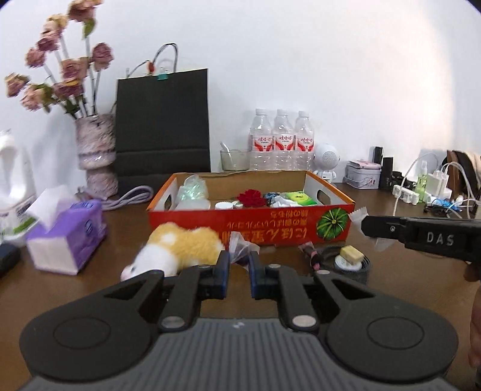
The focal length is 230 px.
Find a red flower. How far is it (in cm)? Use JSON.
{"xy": [252, 197], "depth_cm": 47.6}
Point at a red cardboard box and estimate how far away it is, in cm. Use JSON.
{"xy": [249, 224], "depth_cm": 32.5}
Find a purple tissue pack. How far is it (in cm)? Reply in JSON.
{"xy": [68, 238], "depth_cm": 24.1}
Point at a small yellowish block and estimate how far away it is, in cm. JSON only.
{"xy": [352, 254], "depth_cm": 28.5}
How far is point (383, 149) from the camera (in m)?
0.66
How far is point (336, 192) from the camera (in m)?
0.39
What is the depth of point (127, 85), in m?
0.47
